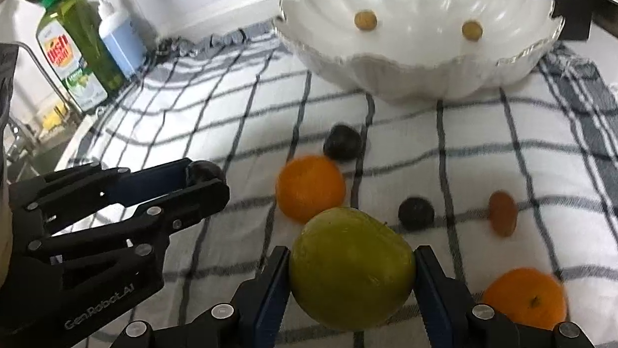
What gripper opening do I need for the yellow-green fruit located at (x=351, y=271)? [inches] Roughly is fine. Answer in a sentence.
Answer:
In reality, the yellow-green fruit located at (x=351, y=271) is 2 in wide.
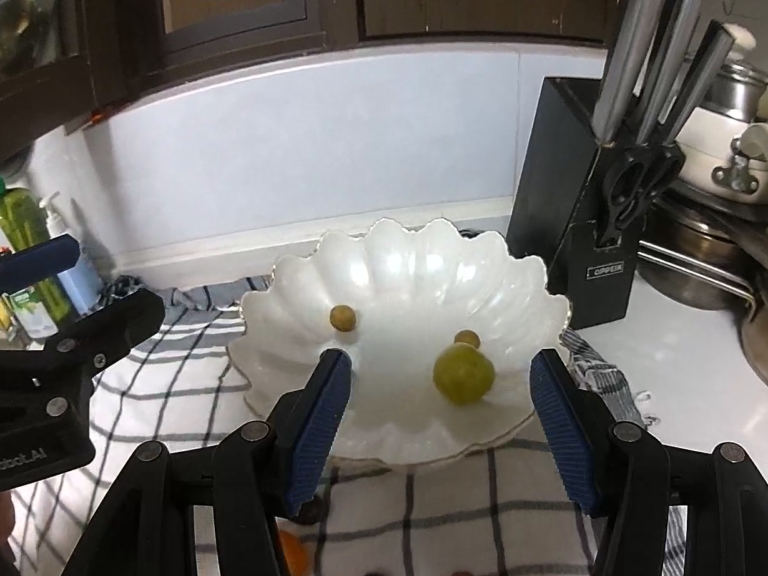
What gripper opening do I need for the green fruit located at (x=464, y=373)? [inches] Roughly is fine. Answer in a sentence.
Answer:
In reality, the green fruit located at (x=464, y=373) is 2 in wide.
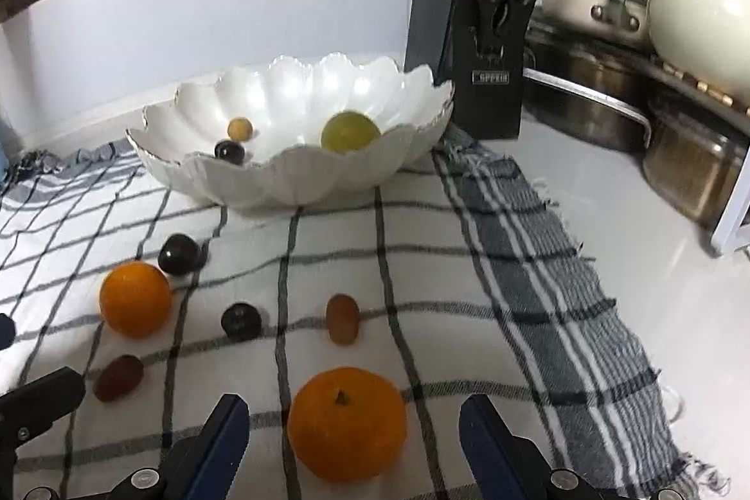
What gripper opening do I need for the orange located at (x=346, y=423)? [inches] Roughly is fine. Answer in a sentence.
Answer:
In reality, the orange located at (x=346, y=423) is 2 in wide.
